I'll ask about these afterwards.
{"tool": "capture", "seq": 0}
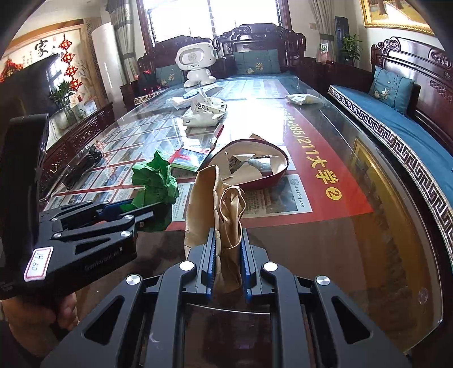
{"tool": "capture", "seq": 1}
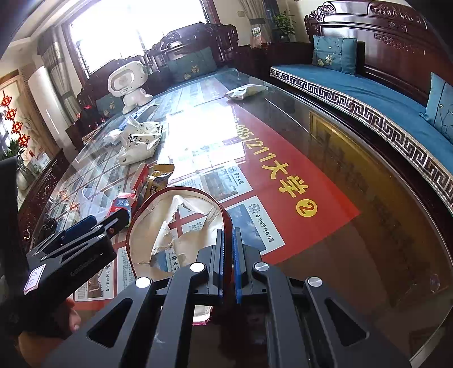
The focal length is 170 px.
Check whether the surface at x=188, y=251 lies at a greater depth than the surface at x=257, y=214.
Nope.
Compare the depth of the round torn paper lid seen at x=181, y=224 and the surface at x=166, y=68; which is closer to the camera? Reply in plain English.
The round torn paper lid seen at x=181, y=224, it seems.
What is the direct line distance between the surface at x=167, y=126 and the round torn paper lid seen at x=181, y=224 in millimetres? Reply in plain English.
It comes to 358 millimetres.
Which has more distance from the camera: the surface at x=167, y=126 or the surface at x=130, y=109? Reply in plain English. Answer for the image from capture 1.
The surface at x=130, y=109, it's more distant.
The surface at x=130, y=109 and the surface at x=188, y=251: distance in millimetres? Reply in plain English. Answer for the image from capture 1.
That's roughly 1081 millimetres.
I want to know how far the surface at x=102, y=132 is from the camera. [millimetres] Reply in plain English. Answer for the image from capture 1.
Maybe 786 millimetres.
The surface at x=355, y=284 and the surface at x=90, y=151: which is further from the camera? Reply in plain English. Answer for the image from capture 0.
The surface at x=90, y=151 sits farther back.
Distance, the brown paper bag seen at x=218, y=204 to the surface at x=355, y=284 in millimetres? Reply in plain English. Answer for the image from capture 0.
Looks like 162 millimetres.
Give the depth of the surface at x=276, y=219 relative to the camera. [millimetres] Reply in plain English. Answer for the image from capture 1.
It's roughly 181 millimetres from the lens.
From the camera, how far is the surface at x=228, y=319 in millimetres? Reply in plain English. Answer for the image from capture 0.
The depth is 125 millimetres.
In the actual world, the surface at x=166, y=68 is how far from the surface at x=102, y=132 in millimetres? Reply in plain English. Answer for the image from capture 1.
About 1331 millimetres.
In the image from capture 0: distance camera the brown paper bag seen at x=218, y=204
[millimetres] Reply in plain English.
That's 121 millimetres.
